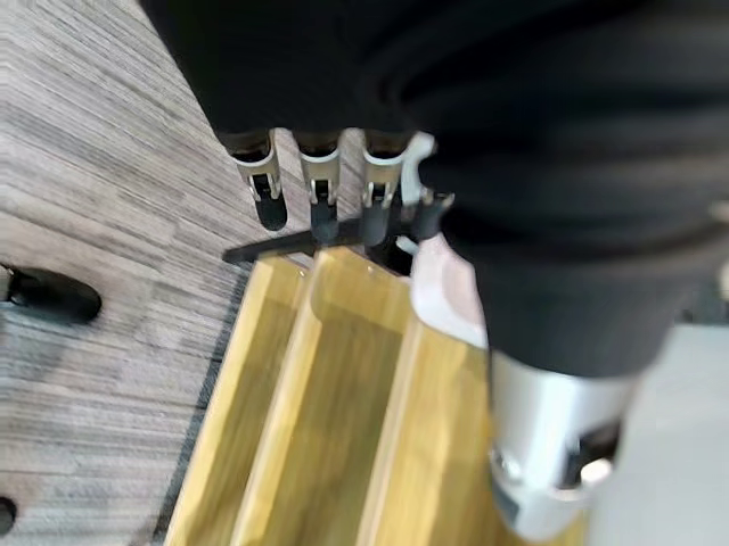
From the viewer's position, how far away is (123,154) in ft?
1.76

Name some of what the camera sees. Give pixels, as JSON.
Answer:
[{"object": "wooden boards", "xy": [319, 420]}]

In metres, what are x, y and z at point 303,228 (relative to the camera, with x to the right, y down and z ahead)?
(-0.142, -0.139, 0.729)

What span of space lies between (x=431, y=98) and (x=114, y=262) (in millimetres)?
622

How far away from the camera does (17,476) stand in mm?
462

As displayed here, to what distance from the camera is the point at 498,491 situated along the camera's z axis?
0.07m

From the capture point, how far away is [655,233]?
0.144ft

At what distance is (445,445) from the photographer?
1.131 ft

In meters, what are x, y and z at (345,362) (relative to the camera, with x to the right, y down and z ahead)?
(-0.034, 0.086, 0.454)

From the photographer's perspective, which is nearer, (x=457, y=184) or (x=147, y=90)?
(x=457, y=184)

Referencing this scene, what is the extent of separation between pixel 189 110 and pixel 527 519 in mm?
717

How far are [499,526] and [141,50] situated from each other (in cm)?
82.2

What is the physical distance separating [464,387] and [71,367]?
0.54m

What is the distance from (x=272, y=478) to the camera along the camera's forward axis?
0.41m

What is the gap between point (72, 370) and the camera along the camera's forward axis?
0.50 metres

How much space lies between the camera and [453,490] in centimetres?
35.6

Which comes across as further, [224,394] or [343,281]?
[224,394]
